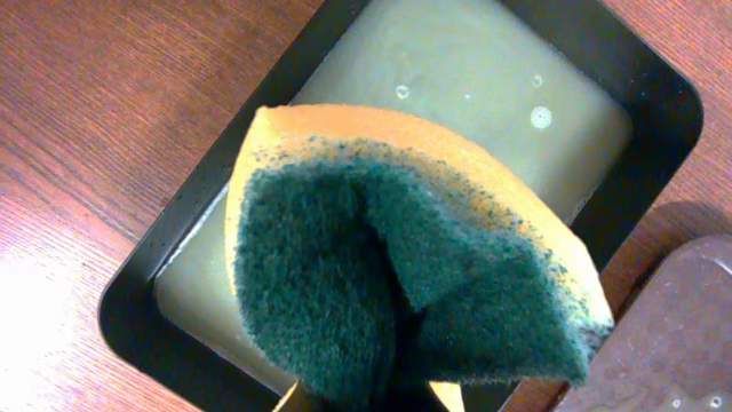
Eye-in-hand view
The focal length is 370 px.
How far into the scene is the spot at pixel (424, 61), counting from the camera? Around 21.3 centimeters.
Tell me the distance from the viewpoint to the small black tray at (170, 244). Around 19.3 centimeters.
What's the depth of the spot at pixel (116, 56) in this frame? Around 20.1 centimeters.
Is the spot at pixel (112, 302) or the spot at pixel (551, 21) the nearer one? The spot at pixel (112, 302).
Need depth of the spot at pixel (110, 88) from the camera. Around 20.2 centimeters.
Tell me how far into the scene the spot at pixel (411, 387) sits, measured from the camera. Around 6.2 centimeters.
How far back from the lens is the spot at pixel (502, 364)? Around 6.6 centimeters.
